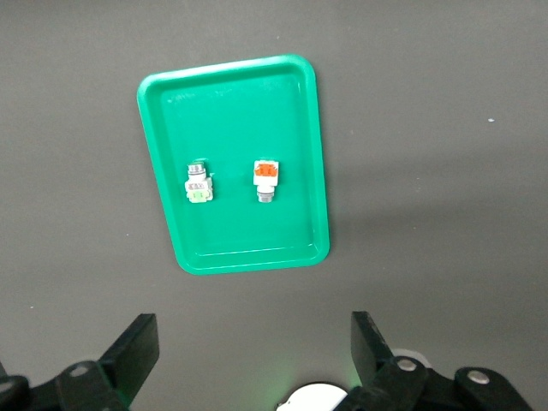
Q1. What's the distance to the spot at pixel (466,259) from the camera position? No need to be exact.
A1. 58 cm

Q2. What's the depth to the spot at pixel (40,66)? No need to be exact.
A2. 51 cm

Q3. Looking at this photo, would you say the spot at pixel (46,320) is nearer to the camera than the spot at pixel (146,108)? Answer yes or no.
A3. no

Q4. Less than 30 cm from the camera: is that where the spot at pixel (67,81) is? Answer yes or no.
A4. no

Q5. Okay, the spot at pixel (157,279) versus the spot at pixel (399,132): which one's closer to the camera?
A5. the spot at pixel (399,132)

